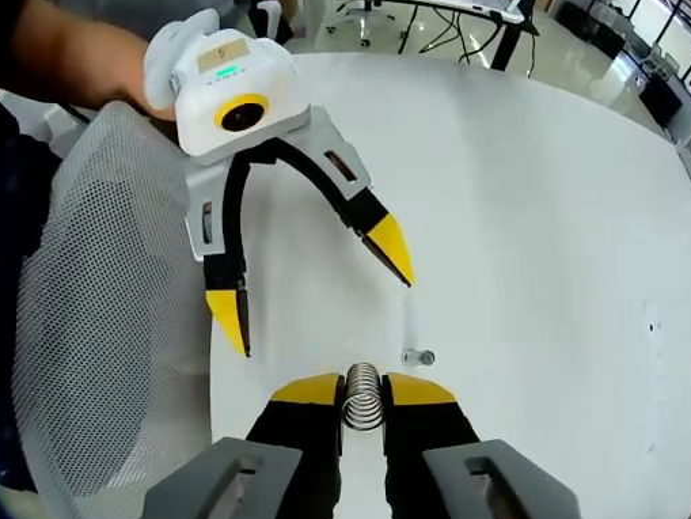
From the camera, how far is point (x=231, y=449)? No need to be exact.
5 cm.
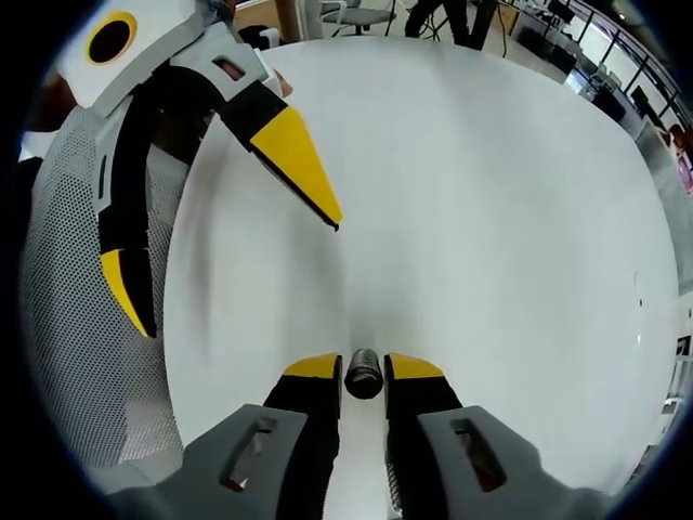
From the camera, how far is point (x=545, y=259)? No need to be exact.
14 cm.
